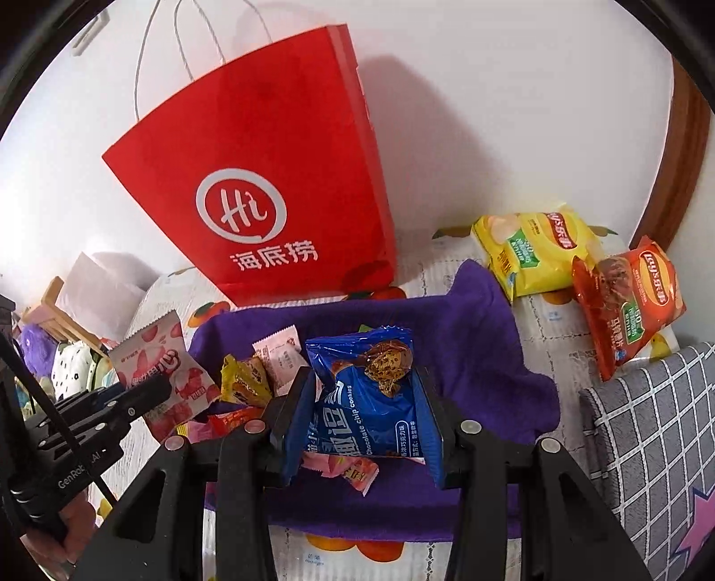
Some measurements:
closest to lens, the cookie packet at (371, 398) or the point at (136, 381):
cookie packet at (371, 398)
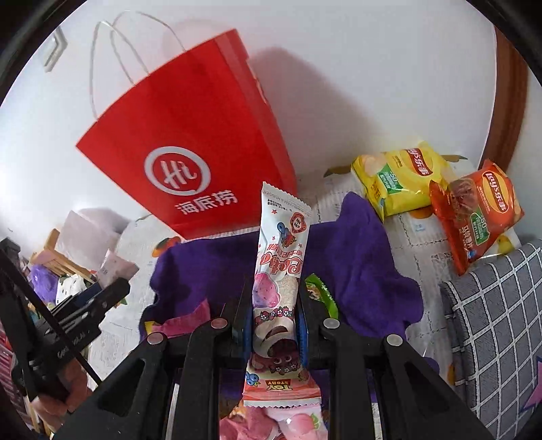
closest to lens, the point at (386, 213) or the long Toy Story wafer packet at (281, 258):
long Toy Story wafer packet at (281, 258)
